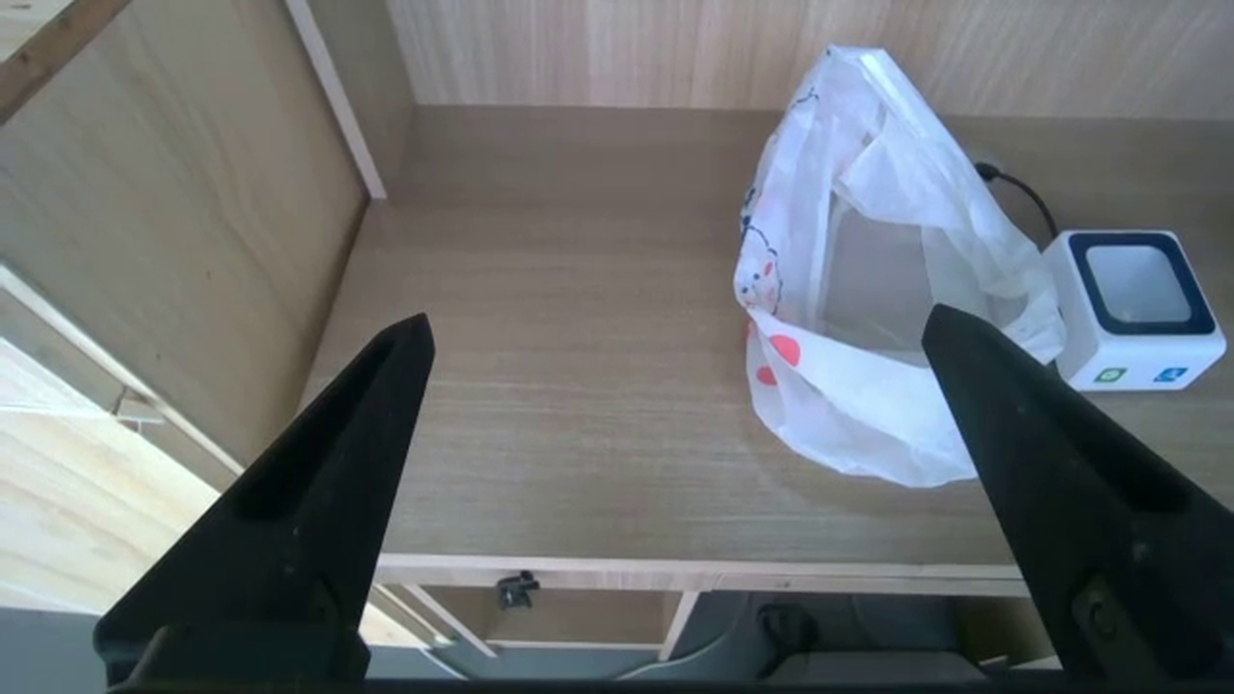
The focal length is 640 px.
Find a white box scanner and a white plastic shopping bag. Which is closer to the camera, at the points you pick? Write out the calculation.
White box scanner: at (1146, 340), depth ~ 44.3 cm
White plastic shopping bag: at (880, 238), depth ~ 56.1 cm
Comparison: 44.3 < 56.1
Closer: white box scanner
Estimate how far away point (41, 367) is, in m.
0.304
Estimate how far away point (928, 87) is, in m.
0.637
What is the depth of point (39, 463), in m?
0.415
